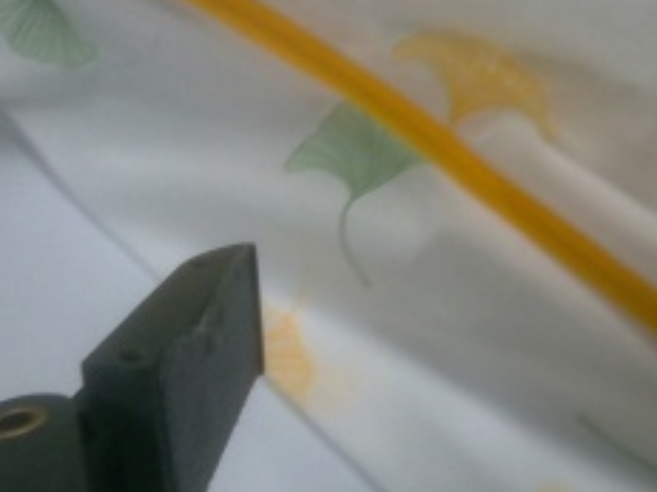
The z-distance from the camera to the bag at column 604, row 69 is 14.1 centimeters.
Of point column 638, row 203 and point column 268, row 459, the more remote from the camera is point column 268, row 459.
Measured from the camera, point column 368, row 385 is 17.0 centimeters away.
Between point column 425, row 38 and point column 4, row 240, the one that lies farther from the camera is point column 4, row 240.
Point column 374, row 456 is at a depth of 15.8 centimeters.
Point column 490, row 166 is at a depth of 15.6 centimeters.
